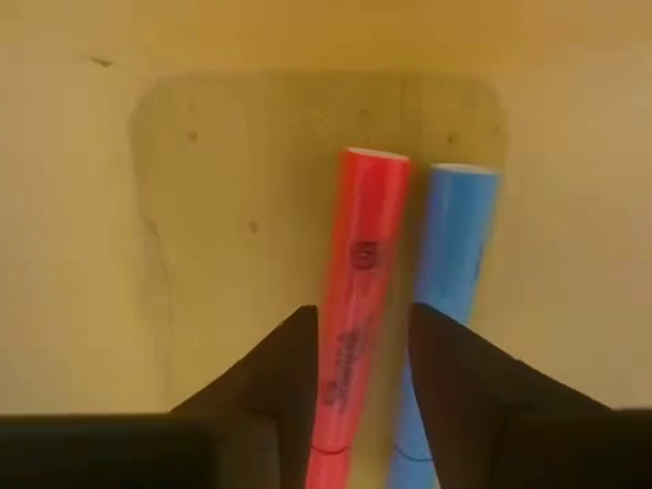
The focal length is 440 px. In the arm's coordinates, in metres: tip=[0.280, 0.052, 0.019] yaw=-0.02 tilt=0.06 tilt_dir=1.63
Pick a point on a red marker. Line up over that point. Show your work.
Red marker: at (359, 258)
Spot straight below the gripper: (363, 301)
Offset right in the image ≈ -0.001 m
Offset up in the image ≈ 0.013 m
Image right, in the arm's axes = (cos(yaw), sin(yaw)) = (cos(-0.02), sin(-0.02)) = (1.000, -0.020)
Image up, in the arm's axes = (-sin(yaw), cos(yaw)) = (0.020, 1.000)
Move = offset right × image right + offset up × image up = -0.001 × (1.000, -0.020) + 0.013 × (0.020, 1.000) = (-0.001, 0.013) m
Target = tip + move = (0.280, 0.052) + (-0.001, 0.013) = (0.279, 0.065) m
Distance to move = √((-0.001)² + 0.013²) = 0.013 m
Already lined up (within 0.02 m)? 0.013 < 0.02, so yes
